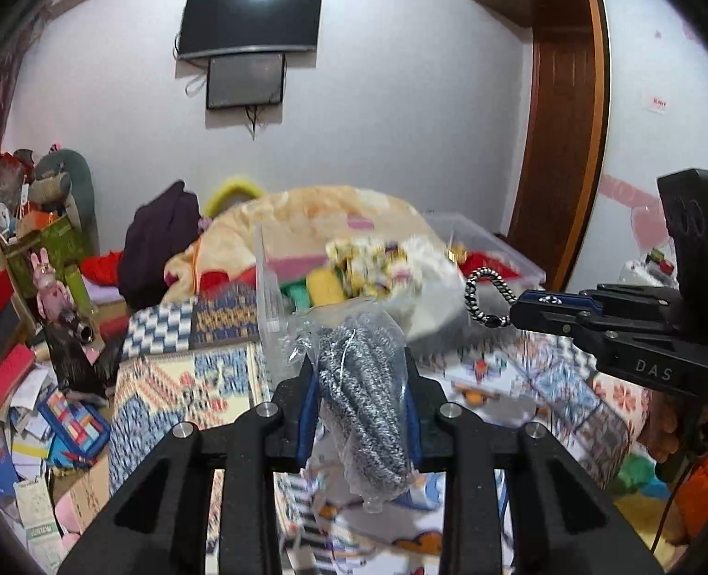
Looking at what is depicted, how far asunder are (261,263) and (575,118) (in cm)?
232.2

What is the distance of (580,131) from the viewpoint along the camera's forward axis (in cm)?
130.2

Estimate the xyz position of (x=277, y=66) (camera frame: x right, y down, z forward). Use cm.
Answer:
(-39.5, -111.3, 108.2)

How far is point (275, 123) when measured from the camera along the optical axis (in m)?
1.31

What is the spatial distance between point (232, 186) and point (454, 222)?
4.543 feet

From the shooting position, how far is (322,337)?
11.5 cm

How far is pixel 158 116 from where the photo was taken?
1.03m

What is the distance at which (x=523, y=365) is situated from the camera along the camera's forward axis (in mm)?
236

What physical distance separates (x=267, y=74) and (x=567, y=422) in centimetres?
162.5

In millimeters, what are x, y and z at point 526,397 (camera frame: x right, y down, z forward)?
(151, 97, 203)

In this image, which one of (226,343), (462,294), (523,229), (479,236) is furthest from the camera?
(523,229)

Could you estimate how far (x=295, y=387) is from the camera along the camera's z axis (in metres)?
0.09

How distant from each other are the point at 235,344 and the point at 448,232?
0.968ft

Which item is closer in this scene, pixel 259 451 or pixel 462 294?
pixel 259 451

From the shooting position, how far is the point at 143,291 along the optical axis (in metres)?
0.64

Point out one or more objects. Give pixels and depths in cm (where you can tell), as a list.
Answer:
- door (559,138): 151.2 cm
- cord (482,293)

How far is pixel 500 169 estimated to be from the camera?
6.562 feet

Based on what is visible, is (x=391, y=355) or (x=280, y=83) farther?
(x=280, y=83)
